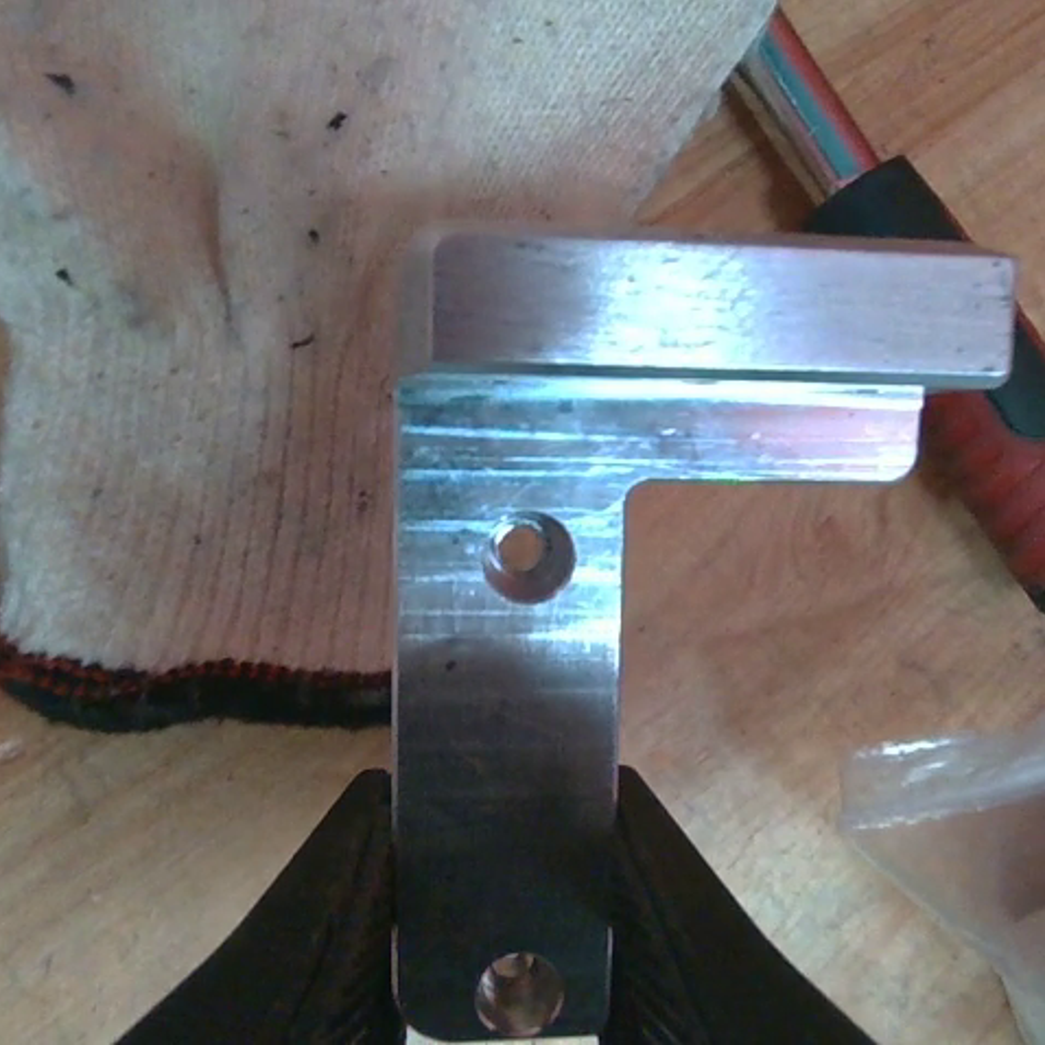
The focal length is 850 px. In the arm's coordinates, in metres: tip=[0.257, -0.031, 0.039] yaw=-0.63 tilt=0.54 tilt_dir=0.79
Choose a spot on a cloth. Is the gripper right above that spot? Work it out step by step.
Cloth: pixel (180, 186)
Where the gripper would land: (503, 808)
Offset right in the image ≈ -0.040 m
Offset up in the image ≈ 0.075 m
Image right, in the arm's axes = (cos(yaw), sin(yaw)) = (cos(-0.63), sin(-0.63)) = (0.808, -0.589)
Image up, in the arm's axes = (-sin(yaw), cos(yaw)) = (0.589, 0.808)
Move = offset right · image right + offset up · image up = -0.040 · (0.808, -0.589) + 0.075 · (0.589, 0.808) = (0.012, 0.084) m
New position = tip + move = (0.257, -0.031) + (0.012, 0.084) = (0.269, 0.053) m
Length of the move = √(0.012² + 0.084²) = 0.085 m
Lined up (within 0.02 m)? 0.085 ≥ 0.02, so no
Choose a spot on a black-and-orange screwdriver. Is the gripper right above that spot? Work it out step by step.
Black-and-orange screwdriver: pixel (1039, 475)
Where the gripper would land: (503, 808)
Offset right in the image ≈ 0.075 m
Offset up in the image ≈ 0.040 m
Image right, in the arm's axes = (cos(yaw), sin(yaw)) = (cos(-0.63), sin(-0.63)) = (0.808, -0.589)
Image up, in the arm's axes = (-sin(yaw), cos(yaw)) = (0.589, 0.808)
Move = offset right · image right + offset up · image up = 0.075 · (0.808, -0.589) + 0.040 · (0.589, 0.808) = (0.084, -0.012) m
New position = tip + move = (0.257, -0.031) + (0.084, -0.012) = (0.341, -0.043) m
Length of the move = √(0.084² + (-0.012)²) = 0.085 m
Lined up (within 0.02 m)? 0.085 ≥ 0.02, so no
